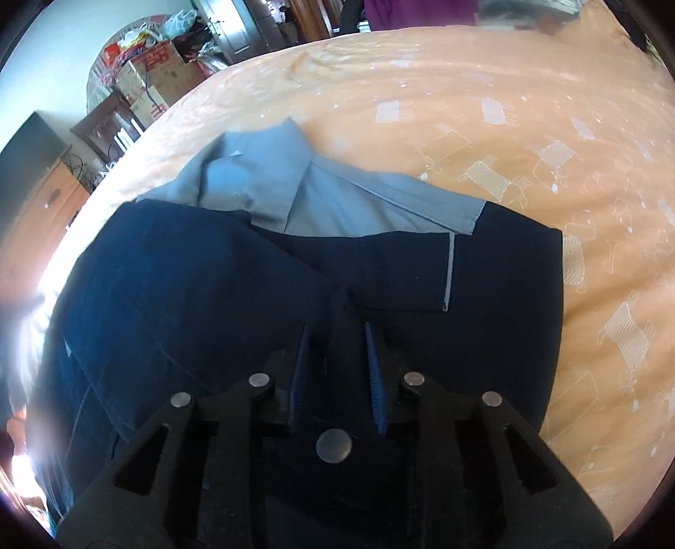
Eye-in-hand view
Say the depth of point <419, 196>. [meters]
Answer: 0.158
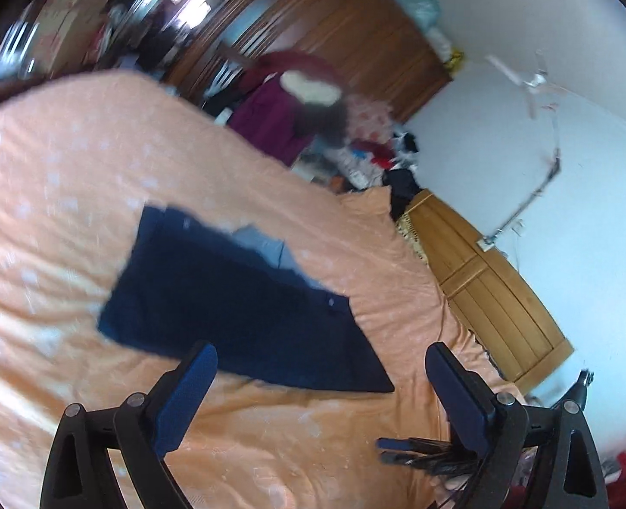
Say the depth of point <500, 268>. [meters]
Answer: 1.231
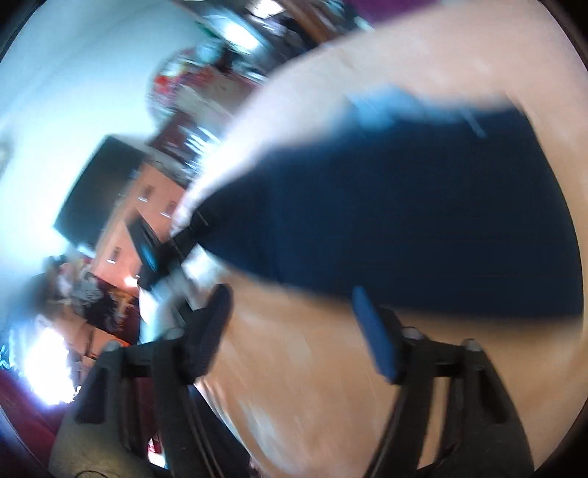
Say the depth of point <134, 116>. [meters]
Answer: 1.309
